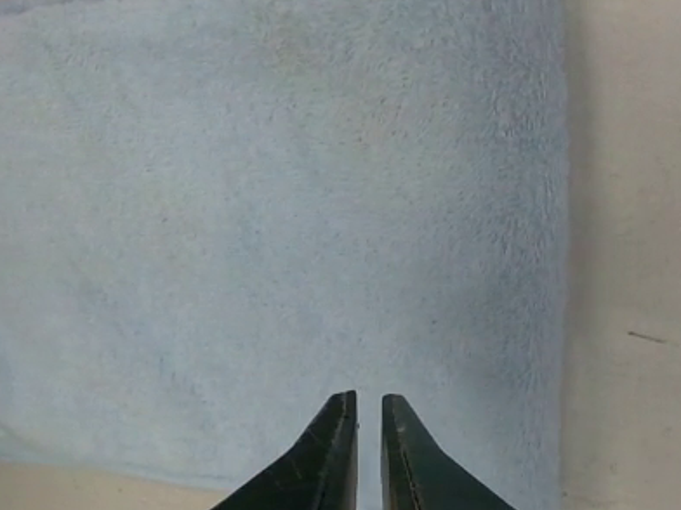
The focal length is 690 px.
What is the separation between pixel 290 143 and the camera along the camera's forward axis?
0.211m

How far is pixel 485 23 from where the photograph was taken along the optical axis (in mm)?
179

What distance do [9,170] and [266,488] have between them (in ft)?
0.692

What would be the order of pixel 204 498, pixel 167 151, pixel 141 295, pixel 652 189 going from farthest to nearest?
pixel 204 498 > pixel 141 295 > pixel 167 151 > pixel 652 189

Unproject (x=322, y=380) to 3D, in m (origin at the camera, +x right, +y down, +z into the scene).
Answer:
(-0.006, 0.043, 0.232)

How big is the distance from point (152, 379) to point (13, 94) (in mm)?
112

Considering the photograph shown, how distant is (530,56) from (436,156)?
36mm

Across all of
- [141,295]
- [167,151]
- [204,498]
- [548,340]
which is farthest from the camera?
[204,498]

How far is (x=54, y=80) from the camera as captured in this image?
240 mm

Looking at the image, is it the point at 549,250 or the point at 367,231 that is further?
the point at 367,231

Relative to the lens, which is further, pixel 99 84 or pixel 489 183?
pixel 99 84

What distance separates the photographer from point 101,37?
22.8 centimetres

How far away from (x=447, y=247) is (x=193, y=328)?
0.101 metres

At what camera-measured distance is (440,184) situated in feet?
0.643

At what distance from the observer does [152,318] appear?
25.3 centimetres

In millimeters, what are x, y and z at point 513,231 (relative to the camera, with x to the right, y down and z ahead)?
(48, -6, 191)

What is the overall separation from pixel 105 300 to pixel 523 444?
0.524 ft

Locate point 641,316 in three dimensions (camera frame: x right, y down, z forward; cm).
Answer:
(8.3, 1.7, 18.3)

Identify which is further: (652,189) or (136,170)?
(136,170)

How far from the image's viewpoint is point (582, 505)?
0.675 ft

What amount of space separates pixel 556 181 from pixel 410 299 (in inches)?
2.21

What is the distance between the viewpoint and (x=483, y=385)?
0.208m

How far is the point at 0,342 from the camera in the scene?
11.19 inches
